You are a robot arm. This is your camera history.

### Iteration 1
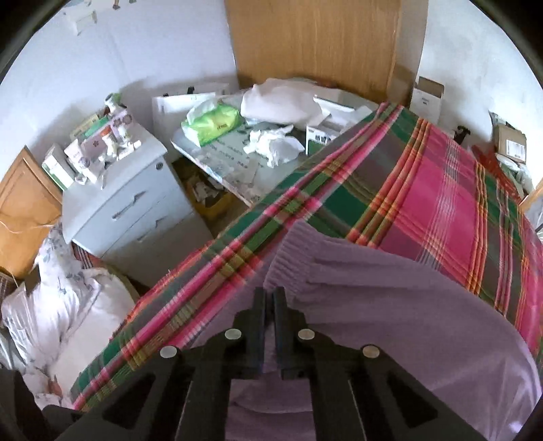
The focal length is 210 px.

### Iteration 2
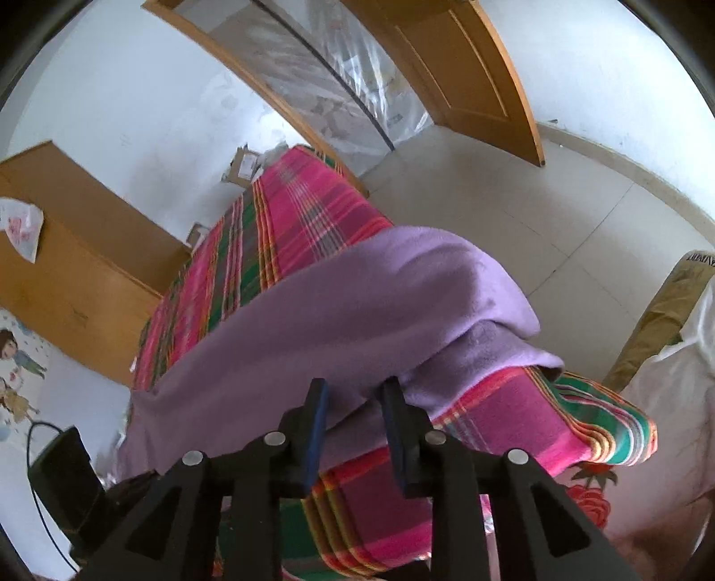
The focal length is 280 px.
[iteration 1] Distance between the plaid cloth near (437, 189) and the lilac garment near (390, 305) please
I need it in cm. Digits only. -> 18.1

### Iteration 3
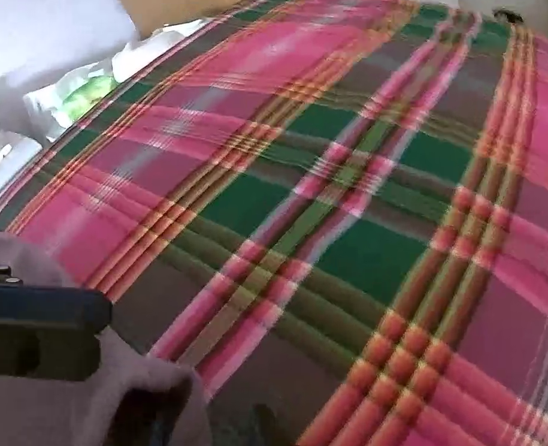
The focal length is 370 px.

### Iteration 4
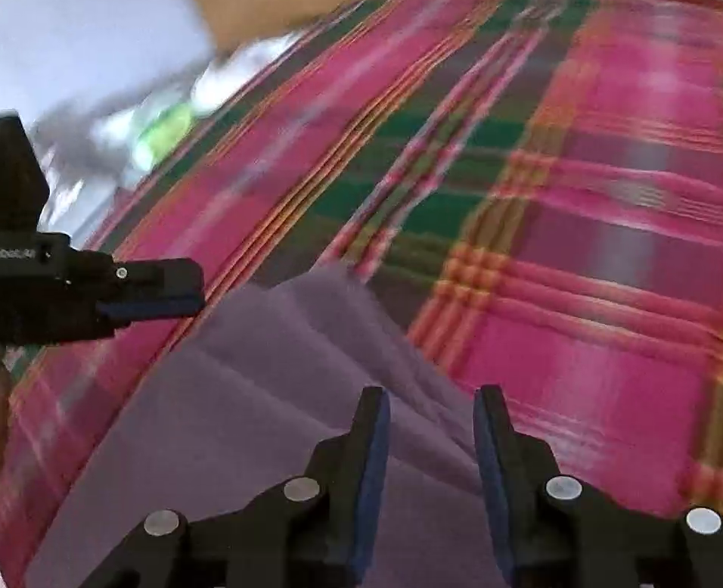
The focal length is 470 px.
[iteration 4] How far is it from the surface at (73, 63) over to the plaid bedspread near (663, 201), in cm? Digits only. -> 143.7
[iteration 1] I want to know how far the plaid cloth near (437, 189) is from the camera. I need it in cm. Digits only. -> 20.1
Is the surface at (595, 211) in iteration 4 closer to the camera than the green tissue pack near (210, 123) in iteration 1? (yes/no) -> yes
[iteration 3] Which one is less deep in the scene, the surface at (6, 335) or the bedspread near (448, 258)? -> surface at (6, 335)
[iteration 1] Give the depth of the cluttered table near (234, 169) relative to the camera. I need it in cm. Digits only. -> 40.8
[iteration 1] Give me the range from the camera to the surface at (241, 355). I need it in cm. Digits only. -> 7.4
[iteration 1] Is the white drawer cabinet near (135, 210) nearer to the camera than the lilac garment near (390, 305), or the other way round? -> lilac garment
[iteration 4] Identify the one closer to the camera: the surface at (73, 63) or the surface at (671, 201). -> surface at (671, 201)
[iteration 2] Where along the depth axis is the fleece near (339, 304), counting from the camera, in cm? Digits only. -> 15.7
